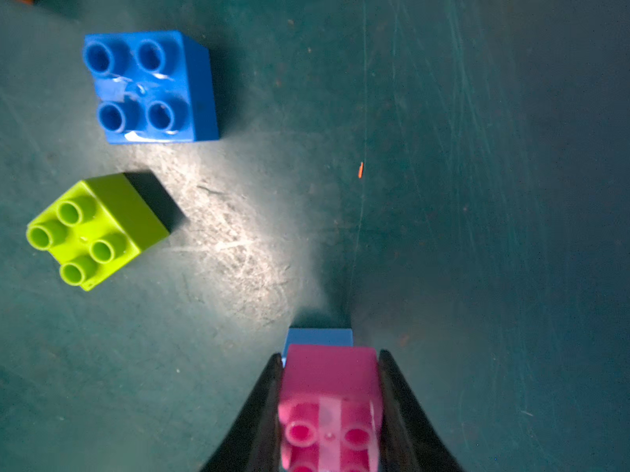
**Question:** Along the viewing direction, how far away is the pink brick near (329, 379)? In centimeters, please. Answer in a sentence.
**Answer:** The camera is 7.8 centimeters from the pink brick near (329, 379).

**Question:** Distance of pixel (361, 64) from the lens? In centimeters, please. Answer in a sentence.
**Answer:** I'd say 9.8 centimeters.

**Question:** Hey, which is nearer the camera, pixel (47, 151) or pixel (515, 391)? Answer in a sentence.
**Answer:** Pixel (47, 151) is closer to the camera.

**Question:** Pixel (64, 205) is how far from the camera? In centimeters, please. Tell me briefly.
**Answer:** Approximately 9.8 centimeters.

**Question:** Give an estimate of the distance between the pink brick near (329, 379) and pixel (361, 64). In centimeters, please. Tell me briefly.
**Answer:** Estimated: 10.2 centimeters.

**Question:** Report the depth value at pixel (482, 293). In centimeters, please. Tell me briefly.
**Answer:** About 12.2 centimeters.

